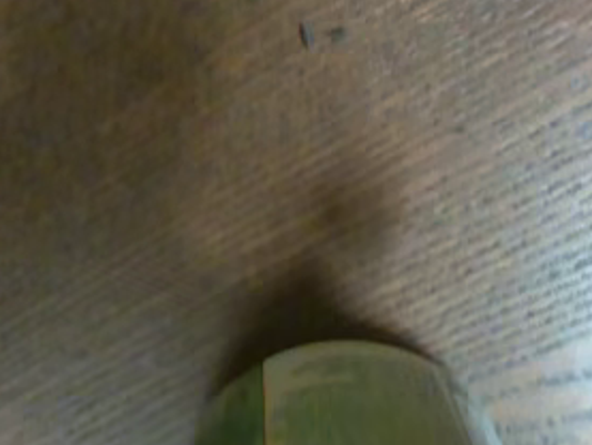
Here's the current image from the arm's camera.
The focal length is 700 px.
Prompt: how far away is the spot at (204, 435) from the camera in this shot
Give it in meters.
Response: The estimated depth of the spot at (204, 435) from the camera is 0.128 meters.

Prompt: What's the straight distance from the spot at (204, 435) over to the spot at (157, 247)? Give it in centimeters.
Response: The spot at (204, 435) and the spot at (157, 247) are 3.7 centimeters apart.

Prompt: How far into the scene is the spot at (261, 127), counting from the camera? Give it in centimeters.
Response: The spot at (261, 127) sits 13.0 centimeters from the camera.

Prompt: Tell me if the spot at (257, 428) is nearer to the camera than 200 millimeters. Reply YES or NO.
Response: YES

